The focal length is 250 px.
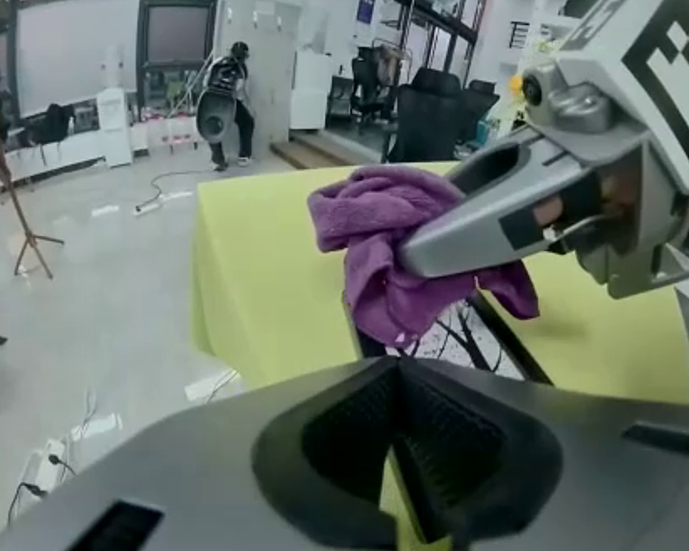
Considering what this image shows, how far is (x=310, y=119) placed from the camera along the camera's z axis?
3.117 meters

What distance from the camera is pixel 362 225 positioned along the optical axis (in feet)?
0.438

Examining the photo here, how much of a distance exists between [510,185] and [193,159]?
3.355m

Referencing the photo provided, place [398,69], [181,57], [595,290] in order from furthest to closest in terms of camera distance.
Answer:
[398,69], [181,57], [595,290]

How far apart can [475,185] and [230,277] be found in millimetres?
207

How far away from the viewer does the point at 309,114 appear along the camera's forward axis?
3.058 metres

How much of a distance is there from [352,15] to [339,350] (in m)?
4.658

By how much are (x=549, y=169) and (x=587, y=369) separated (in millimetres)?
187

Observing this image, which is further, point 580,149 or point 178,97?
point 178,97

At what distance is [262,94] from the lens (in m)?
2.604

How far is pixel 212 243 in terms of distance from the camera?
9.97 inches

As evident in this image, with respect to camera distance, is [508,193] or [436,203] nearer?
[508,193]

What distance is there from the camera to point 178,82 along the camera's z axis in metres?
2.531

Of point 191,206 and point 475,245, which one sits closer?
point 475,245

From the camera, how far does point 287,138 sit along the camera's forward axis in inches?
124.01

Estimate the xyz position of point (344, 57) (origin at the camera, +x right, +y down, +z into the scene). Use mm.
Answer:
(-124, -3310, 3046)

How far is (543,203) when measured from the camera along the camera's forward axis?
84mm

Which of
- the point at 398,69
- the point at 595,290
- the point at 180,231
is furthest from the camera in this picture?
the point at 398,69

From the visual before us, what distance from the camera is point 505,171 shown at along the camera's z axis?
12.8 centimetres

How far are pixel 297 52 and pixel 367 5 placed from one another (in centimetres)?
171.2

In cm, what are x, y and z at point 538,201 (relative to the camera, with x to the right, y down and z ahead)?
(8.2, -2.9, 8.5)

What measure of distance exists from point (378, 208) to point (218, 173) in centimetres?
275.1

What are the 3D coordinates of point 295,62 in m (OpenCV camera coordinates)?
(-0.721, -2.628, 2.535)
